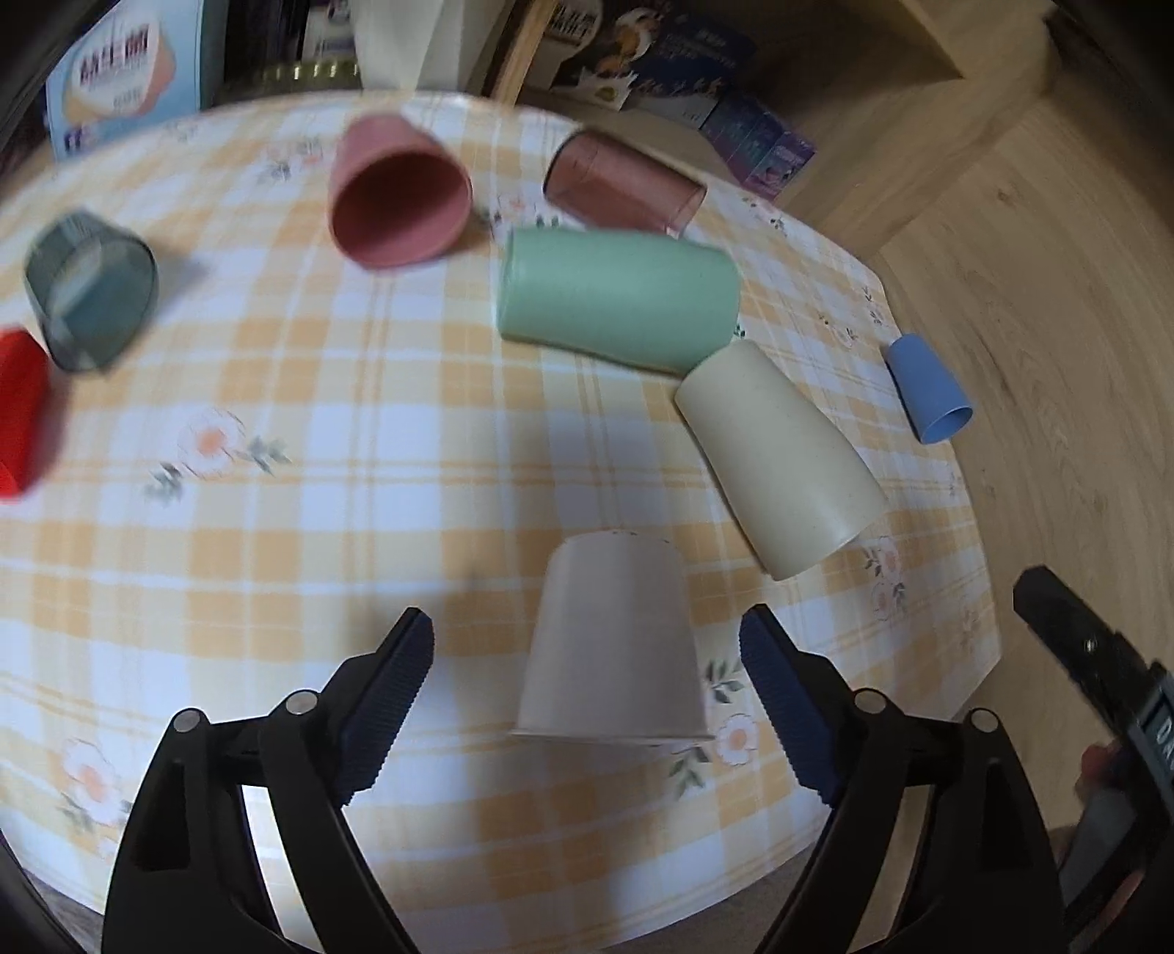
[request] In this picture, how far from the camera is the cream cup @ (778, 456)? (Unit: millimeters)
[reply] 184 millimeters
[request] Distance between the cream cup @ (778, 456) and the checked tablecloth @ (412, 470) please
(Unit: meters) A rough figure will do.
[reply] 0.15 meters
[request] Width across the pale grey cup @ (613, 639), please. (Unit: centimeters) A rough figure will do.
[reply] 5 centimeters
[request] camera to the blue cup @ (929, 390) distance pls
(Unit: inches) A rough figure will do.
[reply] 14 inches
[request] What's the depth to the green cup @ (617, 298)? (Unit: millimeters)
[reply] 183 millimeters
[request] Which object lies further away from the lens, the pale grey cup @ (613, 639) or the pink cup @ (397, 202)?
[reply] The pink cup
